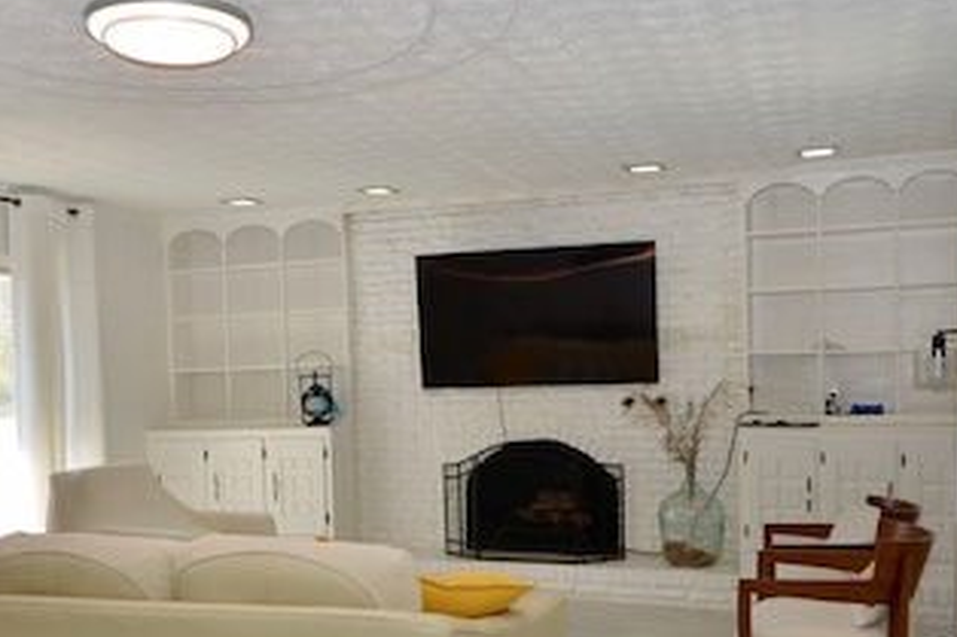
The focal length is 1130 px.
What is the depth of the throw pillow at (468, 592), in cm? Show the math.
Endpoints: (418, 590), (530, 590)
Physical size ≈ 30.2 cm
Apparent size = 530 - 418 = 112 px
Distance from the camera = focal length * physical size / apparent size = 1130 * 30.2 / 112 = 304.7 cm
